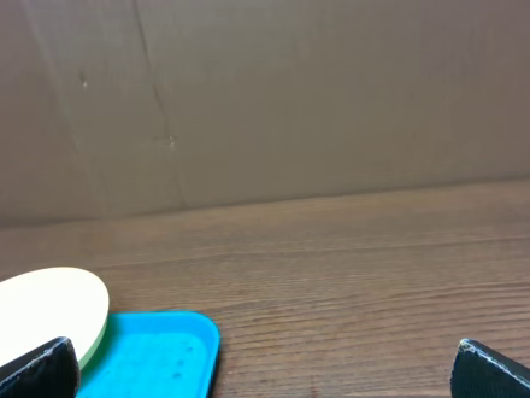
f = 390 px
Check: the turquoise tray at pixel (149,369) lies to the left of the end effector? -> yes
Along the approach direction, how far must the gripper still advance to reach the turquoise tray? Measure in cm. -> approximately 18cm
Is it an upward or downward move in the gripper's image to point at the turquoise tray? -> down
